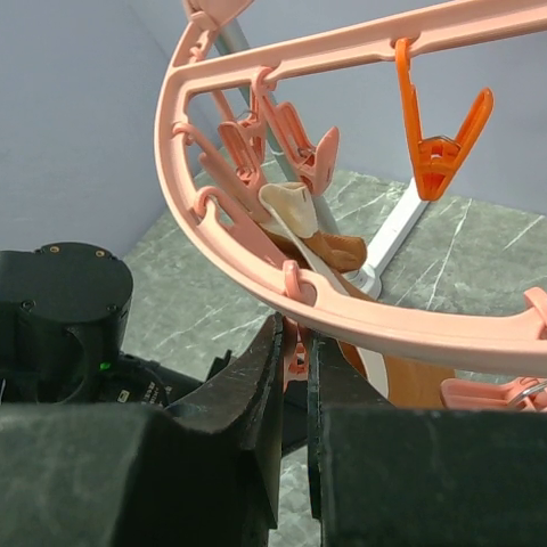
From where this photo was taken, how far away is the pink clothespin at (312, 162)?
(1) 0.291 meters
(2) 0.196 meters
=> 2
Where is the pink clothespin at (312, 162) left-right relative to the gripper fingers, and how far?
=> Right by 0.004 meters.
